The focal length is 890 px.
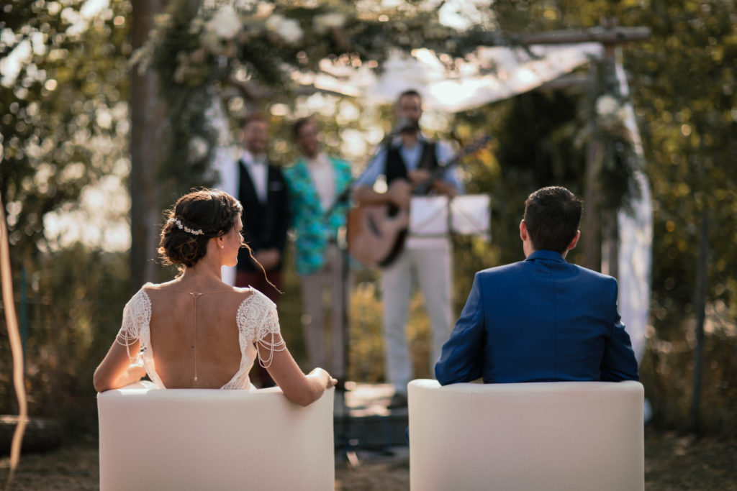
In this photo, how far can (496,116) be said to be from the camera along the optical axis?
8484mm

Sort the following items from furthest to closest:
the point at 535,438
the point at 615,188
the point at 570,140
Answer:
the point at 570,140 > the point at 615,188 > the point at 535,438

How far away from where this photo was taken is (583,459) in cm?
273

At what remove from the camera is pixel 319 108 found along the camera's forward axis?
11469mm

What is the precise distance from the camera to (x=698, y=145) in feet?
19.5

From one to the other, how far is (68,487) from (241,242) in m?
2.24

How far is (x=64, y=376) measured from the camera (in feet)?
19.4

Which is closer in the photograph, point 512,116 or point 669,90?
point 669,90

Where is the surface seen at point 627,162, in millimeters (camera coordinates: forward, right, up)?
(5391, 1570, 501)

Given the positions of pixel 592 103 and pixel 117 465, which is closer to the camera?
pixel 117 465

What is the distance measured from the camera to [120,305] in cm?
660

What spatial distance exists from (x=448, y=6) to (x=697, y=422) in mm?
3110

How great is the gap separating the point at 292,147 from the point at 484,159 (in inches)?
120

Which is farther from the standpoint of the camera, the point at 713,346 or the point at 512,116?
the point at 512,116

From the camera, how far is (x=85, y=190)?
7.90 m

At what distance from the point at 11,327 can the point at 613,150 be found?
386 centimetres

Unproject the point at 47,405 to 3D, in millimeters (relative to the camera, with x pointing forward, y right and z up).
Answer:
(5793, -2089, -1043)

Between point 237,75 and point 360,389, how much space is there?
2.62 metres

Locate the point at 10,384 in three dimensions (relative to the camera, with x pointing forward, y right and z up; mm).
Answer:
(5684, -2284, -891)

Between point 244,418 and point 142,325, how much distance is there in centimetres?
44

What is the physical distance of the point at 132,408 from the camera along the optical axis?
2.69 m

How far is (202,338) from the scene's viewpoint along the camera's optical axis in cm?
279

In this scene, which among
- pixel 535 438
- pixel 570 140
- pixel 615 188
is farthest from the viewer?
pixel 570 140
